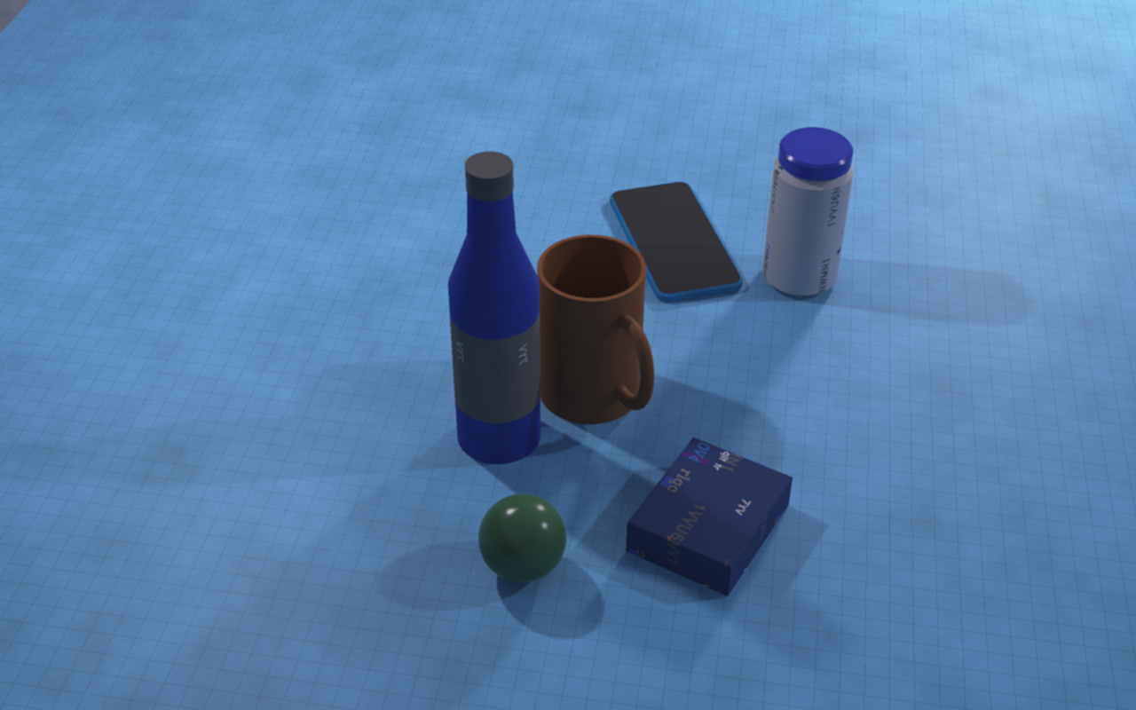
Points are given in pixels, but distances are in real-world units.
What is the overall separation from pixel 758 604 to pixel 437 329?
35.2 cm

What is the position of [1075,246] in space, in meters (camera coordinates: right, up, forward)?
(0.421, 0.090, 1.251)

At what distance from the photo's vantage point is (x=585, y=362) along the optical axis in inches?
41.28

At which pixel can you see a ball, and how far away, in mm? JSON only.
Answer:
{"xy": [522, 538], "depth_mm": 938}

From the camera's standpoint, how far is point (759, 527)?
976 millimetres

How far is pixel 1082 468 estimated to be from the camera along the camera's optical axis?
1.056 metres

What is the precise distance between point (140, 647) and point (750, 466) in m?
0.411

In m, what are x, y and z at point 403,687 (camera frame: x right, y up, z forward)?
(-0.100, -0.202, 0.913)

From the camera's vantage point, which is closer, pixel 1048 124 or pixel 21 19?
pixel 1048 124

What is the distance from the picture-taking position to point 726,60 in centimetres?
147.8

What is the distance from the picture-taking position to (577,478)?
3.432 feet

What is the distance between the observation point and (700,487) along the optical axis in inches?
39.39

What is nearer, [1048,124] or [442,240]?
[442,240]

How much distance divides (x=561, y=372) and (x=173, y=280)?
354 millimetres

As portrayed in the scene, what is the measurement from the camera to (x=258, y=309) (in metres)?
1.185

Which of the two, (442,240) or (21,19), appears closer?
(442,240)

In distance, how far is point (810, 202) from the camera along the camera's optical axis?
3.718 ft

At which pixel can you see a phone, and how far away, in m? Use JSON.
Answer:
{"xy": [675, 241], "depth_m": 1.240}

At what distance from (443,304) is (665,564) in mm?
318
